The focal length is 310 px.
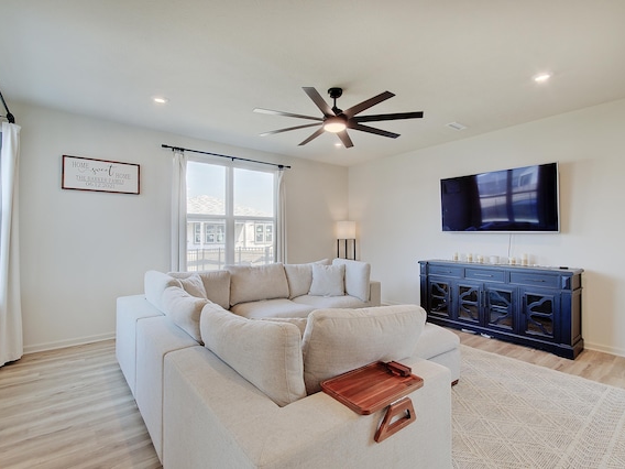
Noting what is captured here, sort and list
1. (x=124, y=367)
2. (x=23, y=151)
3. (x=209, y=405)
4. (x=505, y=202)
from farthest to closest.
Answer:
1. (x=505, y=202)
2. (x=23, y=151)
3. (x=124, y=367)
4. (x=209, y=405)

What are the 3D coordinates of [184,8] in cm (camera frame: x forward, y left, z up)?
(191, 79, 139)

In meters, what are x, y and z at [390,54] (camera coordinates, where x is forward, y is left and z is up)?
(2.37, -0.59, 1.38)

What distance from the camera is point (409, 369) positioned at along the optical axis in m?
1.31

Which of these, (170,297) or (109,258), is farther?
(109,258)

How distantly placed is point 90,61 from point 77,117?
1458mm

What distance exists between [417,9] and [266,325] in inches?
80.7

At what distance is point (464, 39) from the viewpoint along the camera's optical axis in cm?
219

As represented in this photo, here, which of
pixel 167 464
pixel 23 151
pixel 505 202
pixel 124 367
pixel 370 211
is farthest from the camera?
pixel 370 211

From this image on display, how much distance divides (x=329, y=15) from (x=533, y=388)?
3184mm

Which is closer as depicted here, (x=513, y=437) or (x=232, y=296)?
(x=513, y=437)

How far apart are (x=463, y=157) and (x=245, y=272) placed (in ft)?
11.4

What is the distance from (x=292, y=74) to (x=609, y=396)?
11.8 ft

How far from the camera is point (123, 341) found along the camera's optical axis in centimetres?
259

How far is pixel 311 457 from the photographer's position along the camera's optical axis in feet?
2.98

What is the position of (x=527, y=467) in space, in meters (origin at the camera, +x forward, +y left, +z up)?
(1.68, -1.17, -1.27)

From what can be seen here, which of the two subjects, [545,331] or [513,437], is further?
[545,331]

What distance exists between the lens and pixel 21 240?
331cm

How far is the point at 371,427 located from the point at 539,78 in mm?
3190

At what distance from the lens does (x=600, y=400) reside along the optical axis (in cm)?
232

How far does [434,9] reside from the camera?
6.25 feet

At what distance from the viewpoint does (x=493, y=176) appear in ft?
13.3

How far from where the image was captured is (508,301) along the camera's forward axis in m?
3.62
